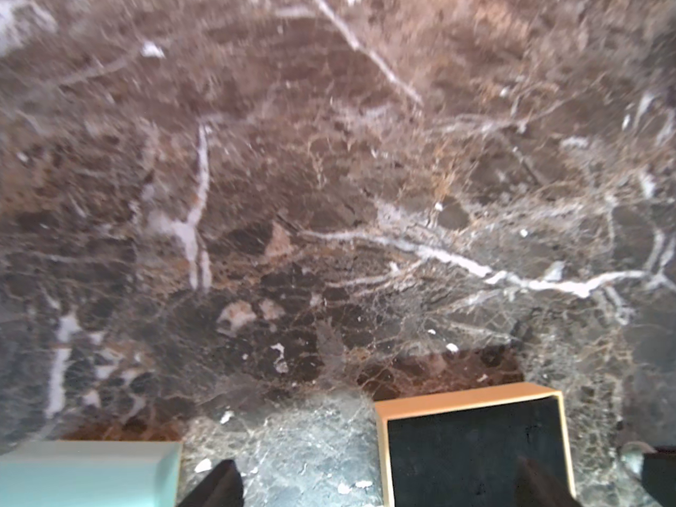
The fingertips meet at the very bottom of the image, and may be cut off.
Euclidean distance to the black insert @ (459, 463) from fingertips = 7 cm
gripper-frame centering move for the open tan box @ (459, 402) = 4 cm right, 3 cm down
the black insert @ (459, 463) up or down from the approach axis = down
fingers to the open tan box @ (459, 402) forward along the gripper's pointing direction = 5 cm
